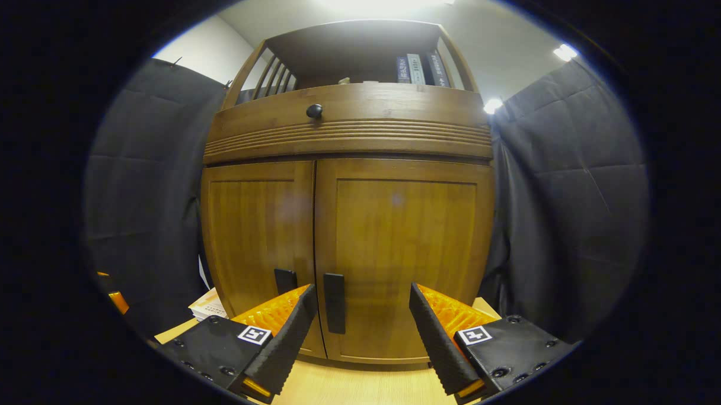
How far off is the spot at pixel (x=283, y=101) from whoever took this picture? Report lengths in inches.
I'd say 11.6 inches.
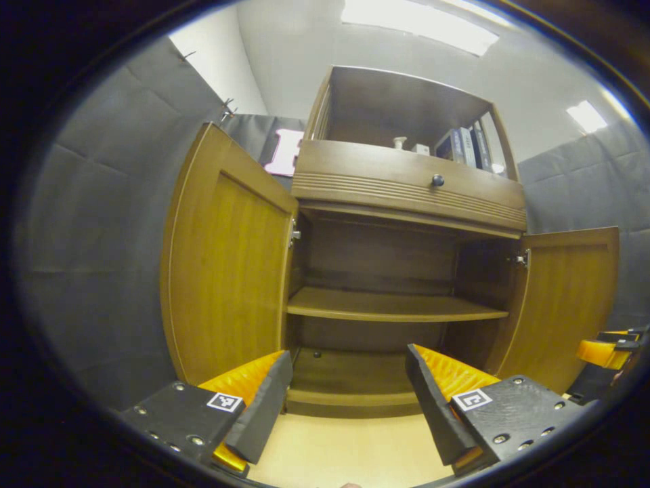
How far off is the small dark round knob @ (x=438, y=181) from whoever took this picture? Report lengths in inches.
I'd say 8.7 inches.
